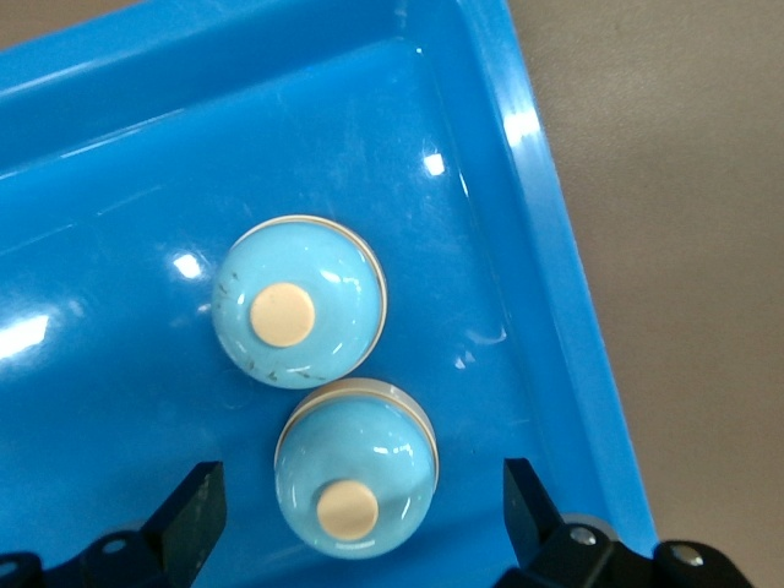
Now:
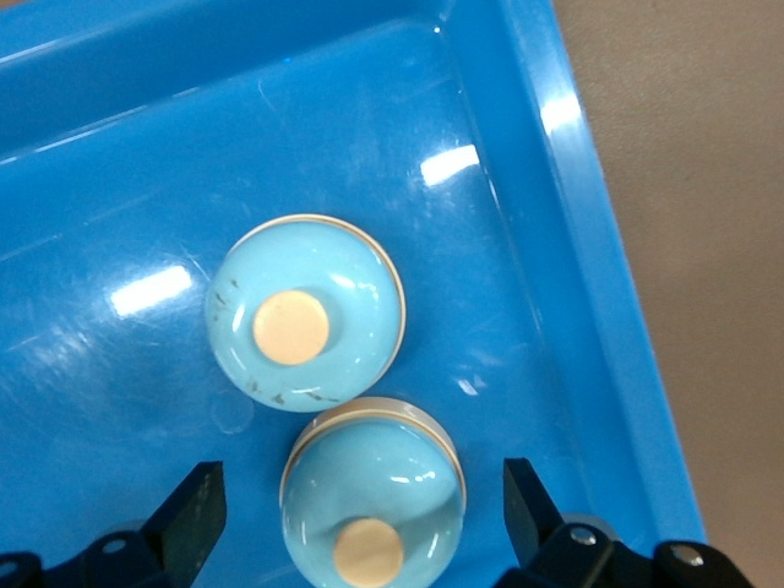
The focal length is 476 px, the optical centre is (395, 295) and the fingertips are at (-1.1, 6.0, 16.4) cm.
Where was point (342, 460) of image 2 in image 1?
[328, 431]
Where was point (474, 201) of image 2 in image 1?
[451, 204]
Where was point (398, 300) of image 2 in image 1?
[380, 292]
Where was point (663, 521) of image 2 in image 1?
[612, 498]
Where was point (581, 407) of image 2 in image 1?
[543, 391]
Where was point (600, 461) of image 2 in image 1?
[561, 441]
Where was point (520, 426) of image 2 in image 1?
[490, 408]
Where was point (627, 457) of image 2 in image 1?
[581, 437]
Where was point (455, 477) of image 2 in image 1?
[428, 449]
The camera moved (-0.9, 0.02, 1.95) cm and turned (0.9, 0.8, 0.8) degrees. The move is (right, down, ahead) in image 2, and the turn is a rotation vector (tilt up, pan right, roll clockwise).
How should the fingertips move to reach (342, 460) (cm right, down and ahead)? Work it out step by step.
Match in image 1: (328, 431)
Lens distortion: small
Corrected for the turn = (328, 431) rotated by (-0.9, -0.8, -0.8) degrees = (323, 440)
Parallax in y = 440 - 460 = -20 px
Pixels from centre = 440 - 295 = 145 px
Depth = (focal length × move down - pixels from centre × move ahead) / parallax = (476 × 0.02 - 145 × 1.95) / (-20) = (9.52 - 282.75) / (-20) = -273.23 / (-20) = 13.7 cm
Right of the camera = (x - centre x) × depth / focal length = (342 - 395) × 13.7 / 476 = -1.5 cm
Down from the camera = (y - centre y) × depth / focal length = (460 - 295) × 13.7 / 476 = 4.7 cm
Offset = (right, down, depth) - fingertips = (-1.5, 4.7, 13.7) - (-1.1, 6.0, 16.4) = (-0.4, -1.3, -2.7) cm
Between the fingers? maybe
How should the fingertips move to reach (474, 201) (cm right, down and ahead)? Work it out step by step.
Match in image 1: (451, 204)
Lens distortion: small
Corrected for the turn = (451, 204) rotated by (-0.9, -0.8, -0.8) degrees = (443, 211)
Parallax in x = 443 - 474 = -31 px
Pixels from centre = 443 - 395 = 48 px
Depth = (focal length × move right - pixels from centre × move ahead) / parallax = (476 × (-0.9) - 48 × 1.95) / (-31) = (-428.4 - 93.6) / (-31) = -522 / (-31) = 16.8 cm
Right of the camera = (x - centre x) × depth / focal length = (474 - 395) × 16.8 / 476 = 2.8 cm
Down from the camera = (y - centre y) × depth / focal length = (201 - 295) × 16.8 / 476 = -3.3 cm
Offset = (right, down, depth) - fingertips = (2.8, -3.3, 16.8) - (-1.1, 6.0, 16.4) = (3.9, -9.3, 0.4) cm
Between the fingers? no
